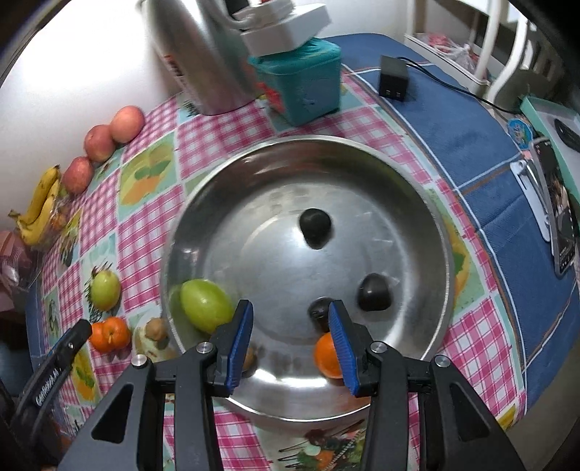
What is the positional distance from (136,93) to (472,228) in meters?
0.562

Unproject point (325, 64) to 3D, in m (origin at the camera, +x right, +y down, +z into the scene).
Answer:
(0.034, -0.173, 0.153)

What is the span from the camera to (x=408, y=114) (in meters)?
0.207

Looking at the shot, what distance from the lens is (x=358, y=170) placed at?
179mm

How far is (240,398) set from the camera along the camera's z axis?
0.449 feet

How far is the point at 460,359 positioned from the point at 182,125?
44.5 centimetres

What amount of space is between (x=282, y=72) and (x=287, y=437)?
32.0cm

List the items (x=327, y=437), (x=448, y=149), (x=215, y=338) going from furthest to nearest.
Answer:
1. (x=448, y=149)
2. (x=327, y=437)
3. (x=215, y=338)

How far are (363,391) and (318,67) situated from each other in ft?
0.773

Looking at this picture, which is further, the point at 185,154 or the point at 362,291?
the point at 185,154

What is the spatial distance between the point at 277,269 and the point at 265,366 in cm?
8.4

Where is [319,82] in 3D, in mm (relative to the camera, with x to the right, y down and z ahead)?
(30, -165, 174)

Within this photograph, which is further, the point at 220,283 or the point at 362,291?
the point at 220,283

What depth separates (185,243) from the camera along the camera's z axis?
0.612ft

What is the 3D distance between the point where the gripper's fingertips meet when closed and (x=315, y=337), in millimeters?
55

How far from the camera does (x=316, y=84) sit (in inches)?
6.89

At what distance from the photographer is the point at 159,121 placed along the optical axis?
0.296 meters

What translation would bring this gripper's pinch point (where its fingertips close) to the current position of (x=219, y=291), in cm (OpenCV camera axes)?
(-5.5, -0.4, 3.6)

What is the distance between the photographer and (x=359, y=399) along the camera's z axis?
0.127 m

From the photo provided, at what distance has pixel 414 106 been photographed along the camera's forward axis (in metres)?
0.209

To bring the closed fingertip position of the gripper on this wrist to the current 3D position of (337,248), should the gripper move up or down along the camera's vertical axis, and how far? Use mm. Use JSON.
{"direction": "up", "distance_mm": 37}

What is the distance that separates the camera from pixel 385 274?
0.168m

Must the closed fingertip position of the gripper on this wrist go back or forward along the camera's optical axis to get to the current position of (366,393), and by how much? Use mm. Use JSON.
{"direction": "back", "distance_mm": 67}

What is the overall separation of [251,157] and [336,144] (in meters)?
0.077

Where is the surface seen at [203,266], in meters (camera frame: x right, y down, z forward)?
(-0.079, 0.016, 0.196)

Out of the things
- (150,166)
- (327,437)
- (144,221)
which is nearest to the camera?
(327,437)

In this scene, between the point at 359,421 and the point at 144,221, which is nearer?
the point at 359,421
